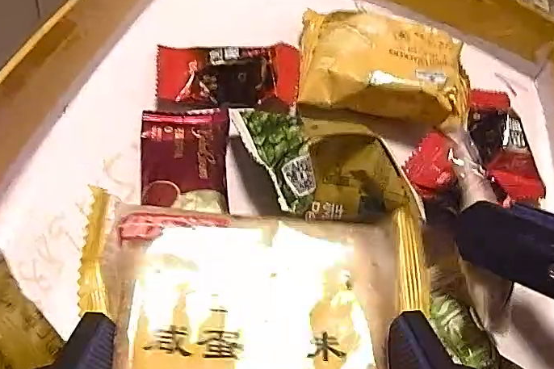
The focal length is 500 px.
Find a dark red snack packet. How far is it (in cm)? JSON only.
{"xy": [211, 76], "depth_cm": 19.6}
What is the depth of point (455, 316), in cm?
14.4
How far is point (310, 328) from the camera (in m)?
0.122
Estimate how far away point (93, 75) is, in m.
0.195
